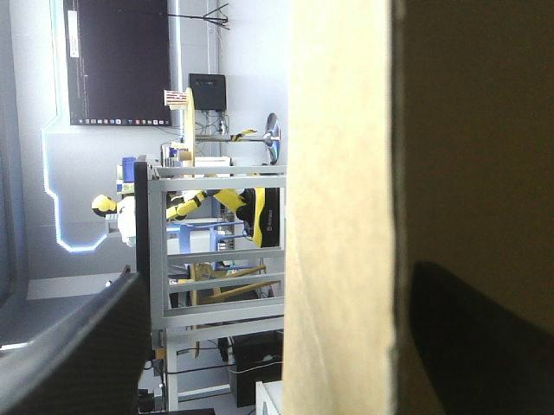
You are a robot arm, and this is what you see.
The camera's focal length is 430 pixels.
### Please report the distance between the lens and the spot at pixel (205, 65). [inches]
217.9 in

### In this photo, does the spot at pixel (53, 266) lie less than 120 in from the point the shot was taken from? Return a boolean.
False

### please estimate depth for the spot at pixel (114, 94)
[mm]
5373 mm

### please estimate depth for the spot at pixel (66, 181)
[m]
5.445 m

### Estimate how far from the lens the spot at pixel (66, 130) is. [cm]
539.5 cm

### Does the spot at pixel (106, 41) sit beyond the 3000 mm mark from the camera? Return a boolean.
True

